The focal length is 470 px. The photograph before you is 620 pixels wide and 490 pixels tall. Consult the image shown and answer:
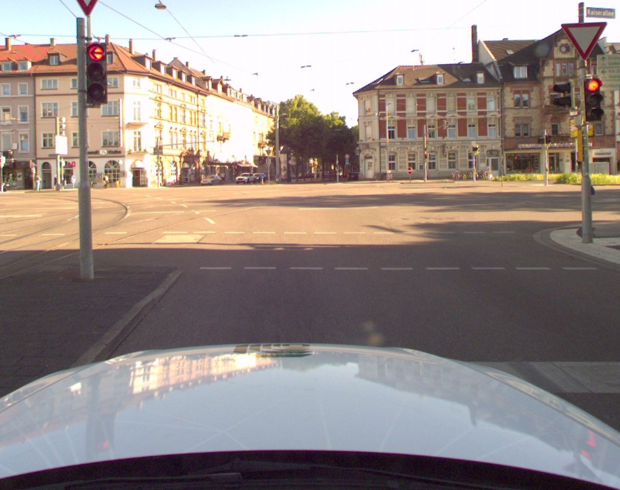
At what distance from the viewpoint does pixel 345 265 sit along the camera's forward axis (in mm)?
7422

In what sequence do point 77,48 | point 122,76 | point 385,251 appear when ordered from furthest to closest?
point 122,76 → point 385,251 → point 77,48

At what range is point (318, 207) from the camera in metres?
17.5

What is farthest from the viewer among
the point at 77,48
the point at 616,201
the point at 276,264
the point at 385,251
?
the point at 616,201

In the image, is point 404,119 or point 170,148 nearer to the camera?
point 404,119

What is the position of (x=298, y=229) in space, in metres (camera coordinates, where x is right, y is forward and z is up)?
(-0.33, 11.41, 0.41)

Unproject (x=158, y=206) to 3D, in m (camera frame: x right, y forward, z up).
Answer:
(-6.27, 18.59, 1.54)

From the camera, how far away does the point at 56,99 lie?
174ft

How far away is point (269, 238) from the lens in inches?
387

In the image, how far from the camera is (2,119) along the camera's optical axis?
53.3 meters

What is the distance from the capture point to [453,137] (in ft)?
191

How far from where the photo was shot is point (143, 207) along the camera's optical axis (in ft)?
61.0

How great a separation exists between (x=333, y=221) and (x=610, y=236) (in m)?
6.16

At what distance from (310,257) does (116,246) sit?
3.78 m

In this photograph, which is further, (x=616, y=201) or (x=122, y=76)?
(x=122, y=76)

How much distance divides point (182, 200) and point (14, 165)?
143 feet

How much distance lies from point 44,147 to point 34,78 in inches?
334

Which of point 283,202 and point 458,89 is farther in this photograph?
point 458,89

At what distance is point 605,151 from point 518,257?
61.9 metres

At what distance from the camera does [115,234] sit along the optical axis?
1032cm

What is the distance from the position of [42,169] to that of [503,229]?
58.7 metres

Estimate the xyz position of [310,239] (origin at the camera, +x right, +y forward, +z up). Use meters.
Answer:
(-0.03, 9.84, 0.14)

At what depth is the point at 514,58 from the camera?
2308 inches
